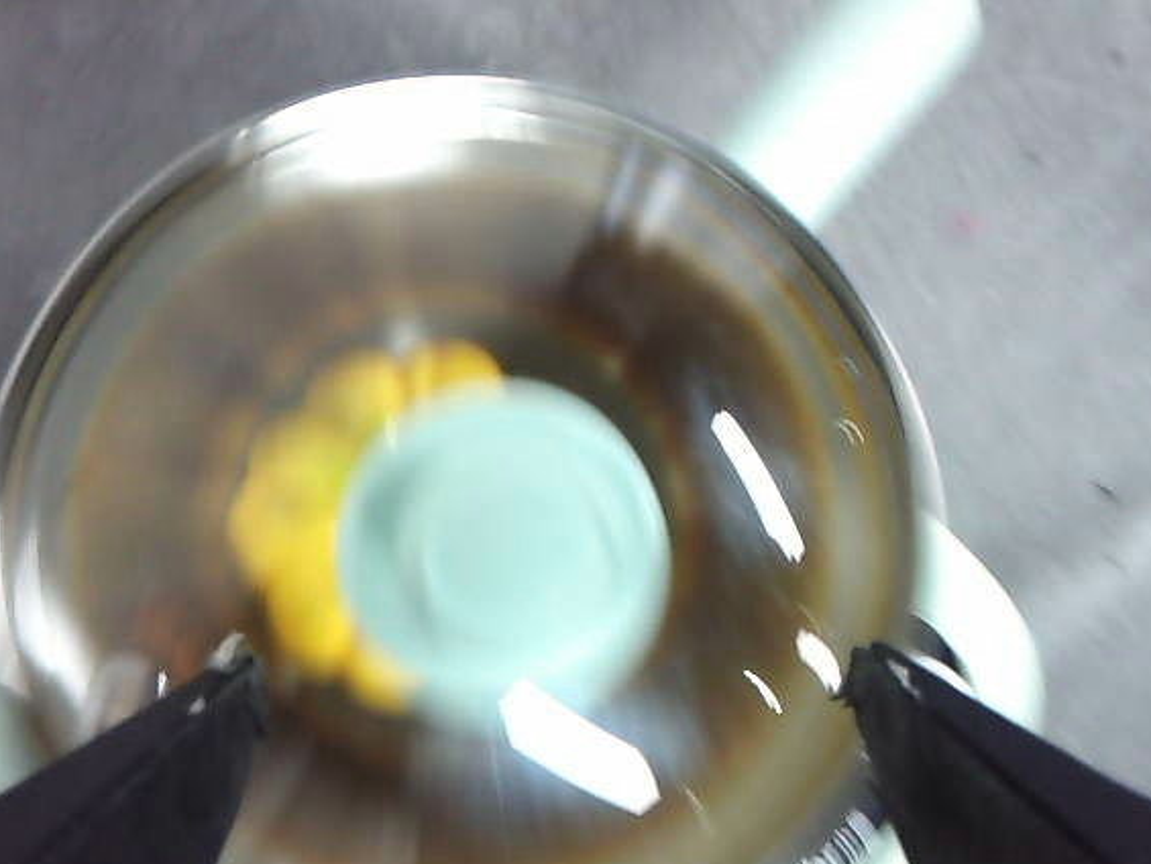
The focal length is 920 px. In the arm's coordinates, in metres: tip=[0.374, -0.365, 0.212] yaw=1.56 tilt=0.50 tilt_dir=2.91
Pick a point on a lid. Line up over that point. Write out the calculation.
Lid: pixel (271, 422)
Where the gripper would land: (560, 670)
Gap right in the image ~ -0.046 m
Gap up in the image ~ 0.041 m
Image right, in the arm's axes = (cos(yaw), sin(yaw)) = (cos(1.56), sin(1.56)) = (0.011, 1.000)
Image up, in the arm's axes = (-sin(yaw), cos(yaw)) = (-1.000, 0.011)
Move = gap right * image right + gap up * image up = -0.046 * (0.011, 1.000) + 0.041 * (-1.000, 0.011) = (-0.042, -0.046) m
Goal = tip + move = (0.374, -0.365) + (-0.042, -0.046) = (0.332, -0.411) m
Distance to move = sqrt((-0.042)**2 + (-0.046)**2) = 0.062 m
Lined up before the move (within 0.02 m)? 0.062 >= 0.02, so no
